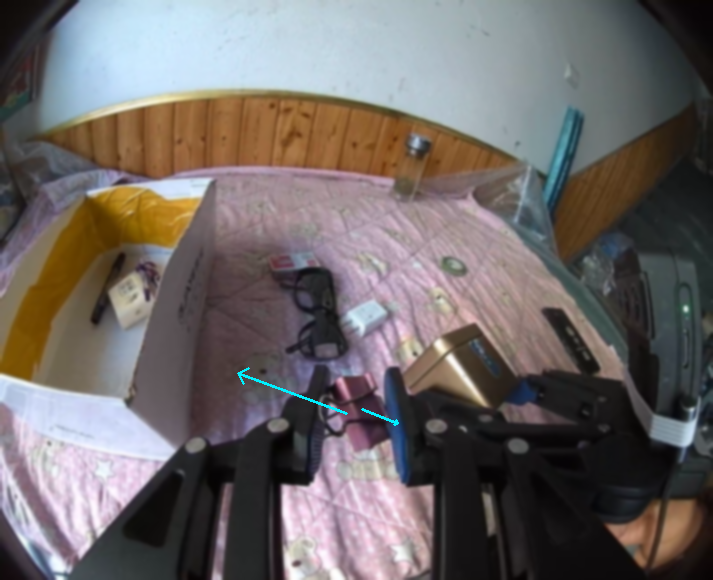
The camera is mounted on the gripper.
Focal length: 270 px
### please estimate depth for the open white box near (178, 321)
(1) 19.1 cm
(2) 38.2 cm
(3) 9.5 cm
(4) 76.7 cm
(1) 19.1 cm

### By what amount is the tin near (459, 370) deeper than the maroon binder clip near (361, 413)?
2.3 cm.

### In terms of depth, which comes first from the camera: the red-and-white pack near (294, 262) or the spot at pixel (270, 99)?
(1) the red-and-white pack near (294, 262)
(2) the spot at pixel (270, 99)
(1) the red-and-white pack near (294, 262)

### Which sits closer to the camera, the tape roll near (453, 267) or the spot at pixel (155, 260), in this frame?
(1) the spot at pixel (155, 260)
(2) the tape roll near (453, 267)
(1) the spot at pixel (155, 260)

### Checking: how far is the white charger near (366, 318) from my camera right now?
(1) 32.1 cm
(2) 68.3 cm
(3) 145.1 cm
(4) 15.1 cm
(1) 32.1 cm

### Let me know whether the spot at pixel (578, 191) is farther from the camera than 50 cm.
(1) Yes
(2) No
(1) Yes

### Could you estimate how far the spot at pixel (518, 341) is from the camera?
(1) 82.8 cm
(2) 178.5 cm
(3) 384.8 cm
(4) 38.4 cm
(4) 38.4 cm

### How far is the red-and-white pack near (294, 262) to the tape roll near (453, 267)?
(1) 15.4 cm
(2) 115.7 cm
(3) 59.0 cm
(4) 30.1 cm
(4) 30.1 cm

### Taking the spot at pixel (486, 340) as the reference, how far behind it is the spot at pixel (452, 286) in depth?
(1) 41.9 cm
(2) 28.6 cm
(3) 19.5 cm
(2) 28.6 cm

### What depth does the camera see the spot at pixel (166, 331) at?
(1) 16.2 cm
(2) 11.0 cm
(1) 16.2 cm

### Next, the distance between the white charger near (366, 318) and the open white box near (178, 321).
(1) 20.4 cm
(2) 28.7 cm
(1) 20.4 cm

